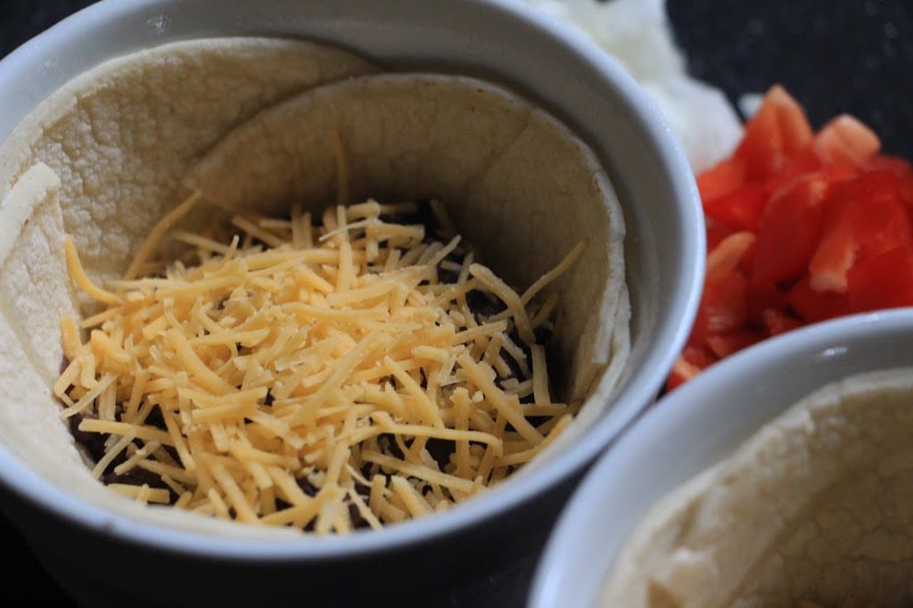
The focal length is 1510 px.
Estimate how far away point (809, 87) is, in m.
0.31
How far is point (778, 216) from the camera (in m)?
0.26
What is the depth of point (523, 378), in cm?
21.4
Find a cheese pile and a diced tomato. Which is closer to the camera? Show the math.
Cheese pile: pixel (310, 370), depth ≈ 20.1 cm
Diced tomato: pixel (789, 232), depth ≈ 25.5 cm
Depths: 20.1 < 25.5
Closer to the camera: cheese pile
